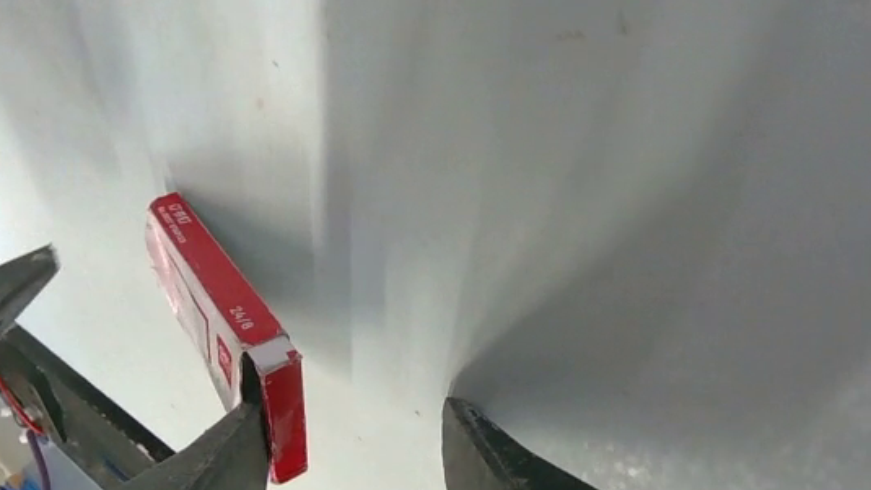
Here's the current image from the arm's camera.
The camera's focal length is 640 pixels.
Input: For this frame, decide whether the end effector is aligned with the red-and-white box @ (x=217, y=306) to within 1.7 centimetres. Write 1 for yes and 0 for no.
Output: 0
Input: how far ahead along the gripper direction is the red-and-white box
Output: 1.7 centimetres
